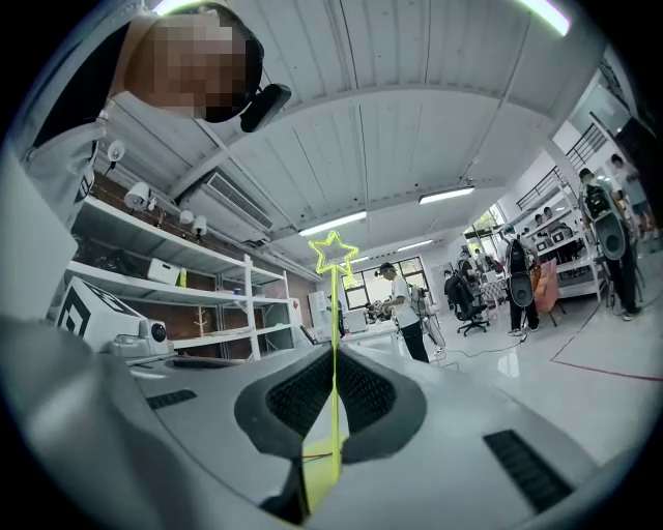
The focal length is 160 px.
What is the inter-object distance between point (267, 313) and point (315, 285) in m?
3.19

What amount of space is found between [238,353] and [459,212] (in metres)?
6.07

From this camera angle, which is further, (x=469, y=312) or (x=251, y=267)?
(x=469, y=312)

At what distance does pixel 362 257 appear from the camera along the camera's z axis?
16.721ft

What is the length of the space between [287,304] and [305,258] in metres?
2.35

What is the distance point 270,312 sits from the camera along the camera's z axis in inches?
110.86

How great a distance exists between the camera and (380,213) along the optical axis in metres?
3.29

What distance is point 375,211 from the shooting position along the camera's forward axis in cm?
295.2

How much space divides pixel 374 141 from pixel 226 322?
3246mm

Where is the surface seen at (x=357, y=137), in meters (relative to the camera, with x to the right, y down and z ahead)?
(0.285, -1.594, 1.599)

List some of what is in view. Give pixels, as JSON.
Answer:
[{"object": "yellow star stick", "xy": [334, 310]}]

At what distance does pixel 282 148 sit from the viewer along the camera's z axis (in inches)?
61.28

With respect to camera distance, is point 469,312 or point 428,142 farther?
point 469,312

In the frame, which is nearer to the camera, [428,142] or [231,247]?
[428,142]

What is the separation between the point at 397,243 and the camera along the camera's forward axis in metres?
4.75

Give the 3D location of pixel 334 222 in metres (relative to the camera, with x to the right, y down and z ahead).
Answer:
(-0.013, -0.763, 2.646)

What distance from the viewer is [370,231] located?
4.01m

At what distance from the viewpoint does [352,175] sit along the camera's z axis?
2210 mm
